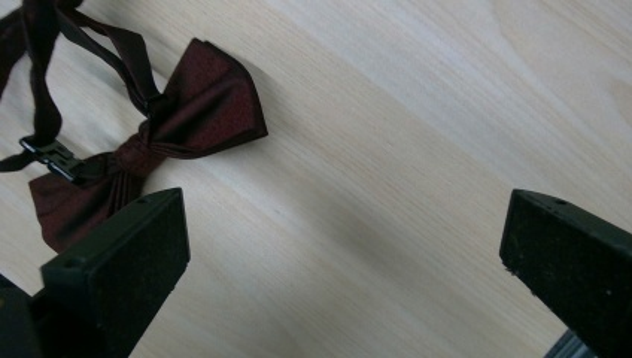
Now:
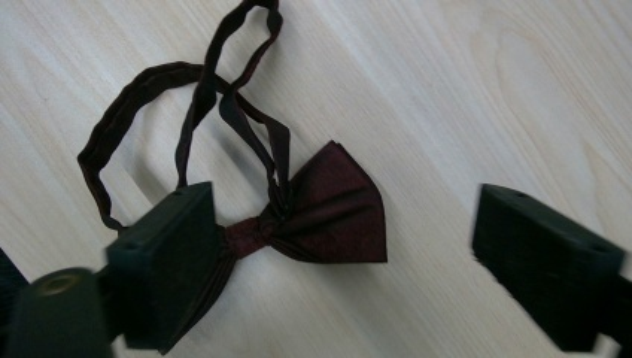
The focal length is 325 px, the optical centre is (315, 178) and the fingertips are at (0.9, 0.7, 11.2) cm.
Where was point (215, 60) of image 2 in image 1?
out of view
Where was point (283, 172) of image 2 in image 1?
[144, 77]
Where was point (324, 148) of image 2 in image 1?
[188, 47]
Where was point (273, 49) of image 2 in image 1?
out of view
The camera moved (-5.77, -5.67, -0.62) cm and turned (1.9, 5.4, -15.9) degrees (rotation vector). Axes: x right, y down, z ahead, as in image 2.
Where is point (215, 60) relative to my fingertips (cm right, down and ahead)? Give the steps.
In image 1: out of view, so can't triangulate
Estimated depth ≈ 15.3 cm
Right of the camera = (x − centre x) × depth ÷ focal length = (215 − 315) × 15.3 ÷ 325 = -4.7 cm
Down from the camera = (y − centre y) × depth ÷ focal length = (60 − 178) × 15.3 ÷ 325 = -5.6 cm
From the fingertips = (right, down, depth) − fingertips = (-4.7, -5.6, 15.3) − (0.9, 0.7, 11.2) = (-5.6, -6.3, 4.1) cm
Would the fingertips close on that exact spot? no
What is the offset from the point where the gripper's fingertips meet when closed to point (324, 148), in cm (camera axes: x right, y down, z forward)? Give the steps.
In image 1: (188, 47)
Lens distortion: small
Corrected for the turn = (188, 47) rotated by (-1.9, -5.4, 15.9) degrees = (195, 20)
Parallax in x = 195 − 324 = -129 px
Pixels from centre = 195 − 315 = -120 px
Depth = (focal length × move right − pixels from centre × move ahead) ÷ parallax = (325 × (-5.77) − (-120) × (-0.62)) ÷ (-129) = (-1875.25 − 74.4) ÷ (-129) = -1949.65 ÷ (-129) = 15.1 cm
Right of the camera = (x − centre x) × depth ÷ focal length = (324 − 315) × 15.1 ÷ 325 = 0.4 cm
Down from the camera = (y − centre y) × depth ÷ focal length = (148 − 178) × 15.1 ÷ 325 = -1.4 cm
From the fingertips = (right, down, depth) − fingertips = (0.4, -1.4, 15.1) − (0.9, 0.7, 11.2) = (-0.5, -2.1, 3.9) cm
Would the fingertips close on that exact spot? no
